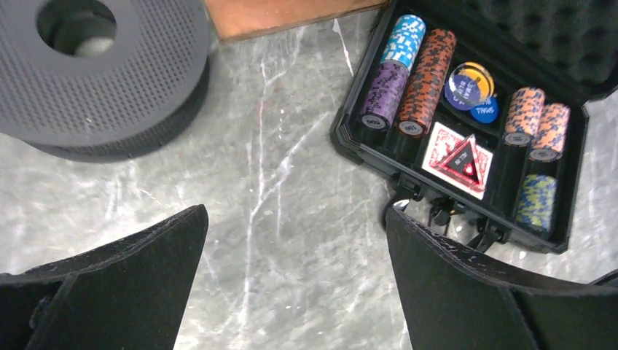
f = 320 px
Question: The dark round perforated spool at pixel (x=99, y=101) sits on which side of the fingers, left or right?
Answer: left

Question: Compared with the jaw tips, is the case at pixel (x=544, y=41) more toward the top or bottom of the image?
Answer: top

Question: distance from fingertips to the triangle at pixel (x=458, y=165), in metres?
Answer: 0.288

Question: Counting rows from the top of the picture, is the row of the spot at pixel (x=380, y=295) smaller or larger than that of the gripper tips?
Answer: larger

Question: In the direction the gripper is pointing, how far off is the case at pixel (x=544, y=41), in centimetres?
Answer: 31.0

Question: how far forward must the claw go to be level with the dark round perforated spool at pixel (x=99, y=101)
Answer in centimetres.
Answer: 11.6

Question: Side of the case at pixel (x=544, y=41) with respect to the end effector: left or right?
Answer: right

